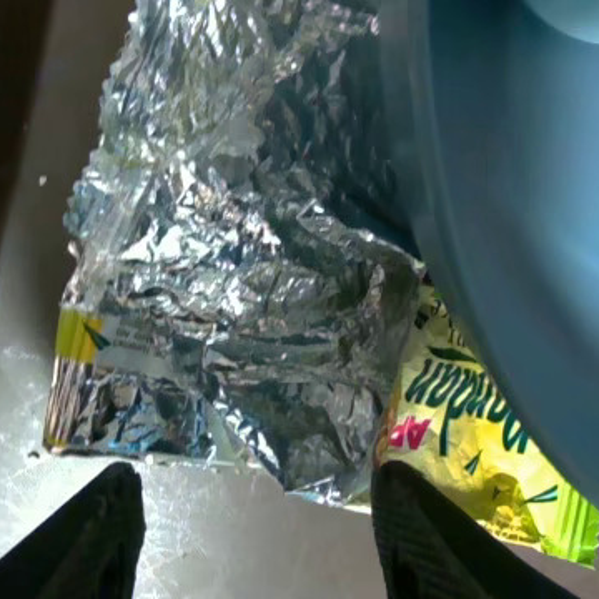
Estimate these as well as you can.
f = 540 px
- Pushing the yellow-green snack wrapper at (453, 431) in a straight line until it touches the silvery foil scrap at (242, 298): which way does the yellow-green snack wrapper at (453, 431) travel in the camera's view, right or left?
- Left
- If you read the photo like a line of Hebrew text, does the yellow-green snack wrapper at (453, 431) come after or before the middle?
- Before
